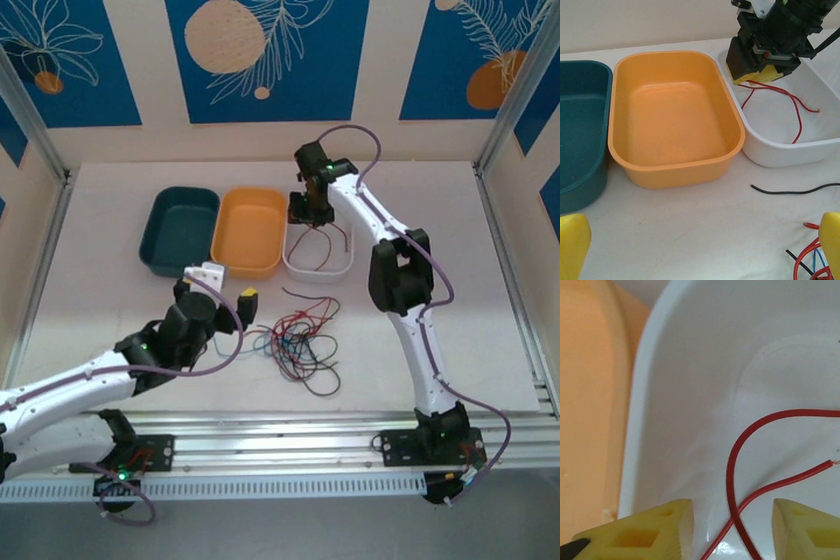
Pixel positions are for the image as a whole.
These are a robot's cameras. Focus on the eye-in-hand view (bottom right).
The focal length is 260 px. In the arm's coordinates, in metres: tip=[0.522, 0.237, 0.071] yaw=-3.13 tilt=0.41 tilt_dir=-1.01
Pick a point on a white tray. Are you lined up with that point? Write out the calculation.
White tray: pixel (661, 360)
Going straight down, the gripper lands at: (751, 472)
Error right in the image ≈ -0.020 m
Error up in the image ≈ 0.053 m
Image right, in the arm's axes = (cos(yaw), sin(yaw)) = (cos(-3.13), sin(-3.13)) = (-1.000, -0.012)
Image up, in the arm's axes = (-sin(yaw), cos(yaw)) = (0.012, -1.000)
Move = error right · image right + error up · image up = -0.020 · (-1.000, -0.012) + 0.053 · (0.012, -1.000) = (0.021, -0.053) m
New position = tip + move = (0.522, 0.237) + (0.021, -0.053) = (0.543, 0.184) m
Length of the move = √(0.021² + (-0.053)²) = 0.057 m
Lined up (within 0.02 m)? 0.057 ≥ 0.02, so no
